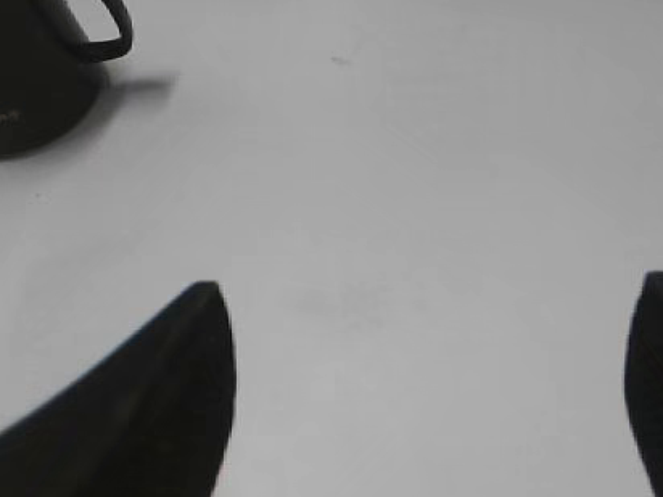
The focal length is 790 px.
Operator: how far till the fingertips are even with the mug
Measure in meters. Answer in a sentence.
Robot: The fingertips would draw level with the mug after a forward move of 0.279 m.
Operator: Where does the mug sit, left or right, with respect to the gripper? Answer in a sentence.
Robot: Horizontally, the mug is offset from the gripper to the left.
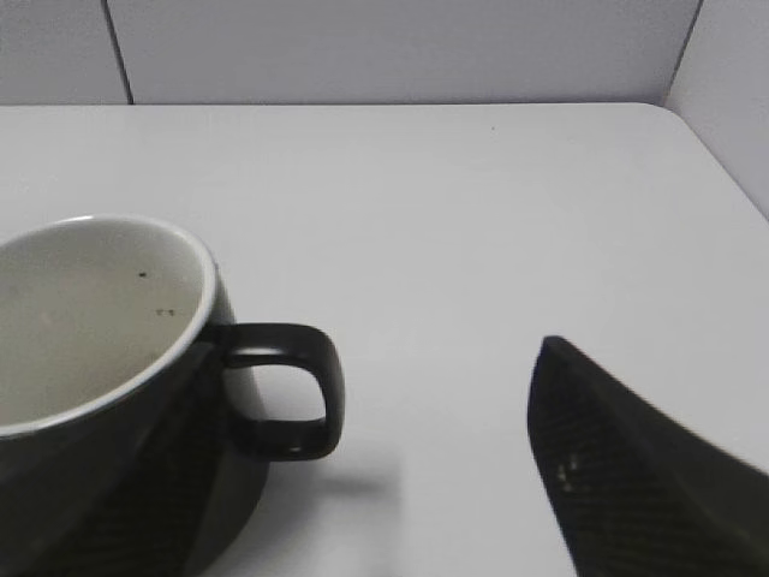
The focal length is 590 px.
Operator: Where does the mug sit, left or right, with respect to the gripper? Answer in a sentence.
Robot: Horizontally, the mug is offset from the gripper to the left.
